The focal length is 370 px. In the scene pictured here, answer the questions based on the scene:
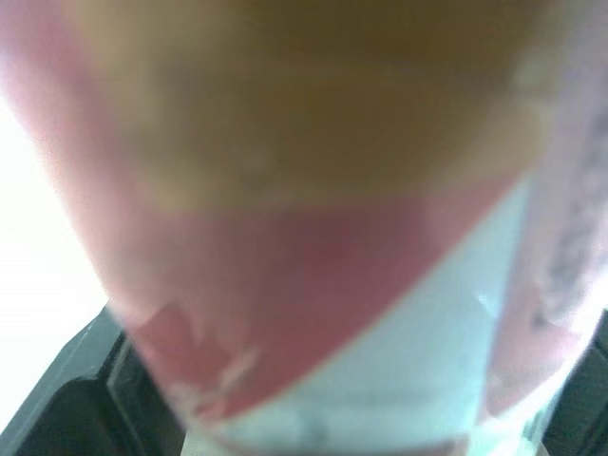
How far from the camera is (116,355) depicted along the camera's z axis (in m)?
0.06

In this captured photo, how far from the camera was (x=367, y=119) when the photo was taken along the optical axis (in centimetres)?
11.1

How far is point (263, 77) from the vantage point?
0.11 meters

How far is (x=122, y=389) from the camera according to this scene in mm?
55

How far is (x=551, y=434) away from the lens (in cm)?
6.0

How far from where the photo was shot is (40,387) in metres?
0.06

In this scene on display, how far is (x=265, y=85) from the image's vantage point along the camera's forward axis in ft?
0.35

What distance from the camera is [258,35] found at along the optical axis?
107 mm
